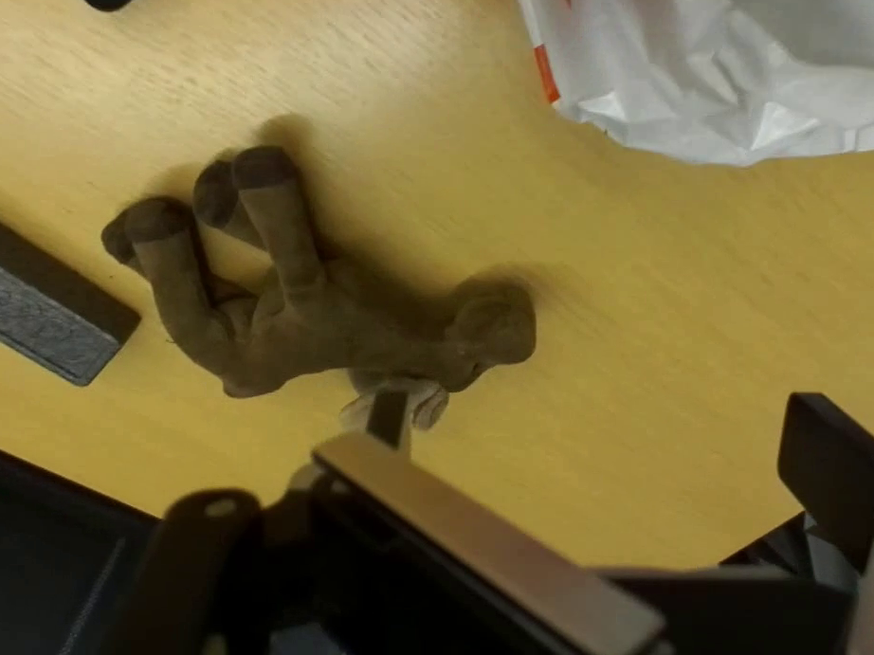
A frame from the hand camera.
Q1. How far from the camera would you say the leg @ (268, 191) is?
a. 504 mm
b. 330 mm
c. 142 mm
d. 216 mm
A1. b

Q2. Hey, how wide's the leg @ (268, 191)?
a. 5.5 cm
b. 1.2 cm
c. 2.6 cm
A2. c

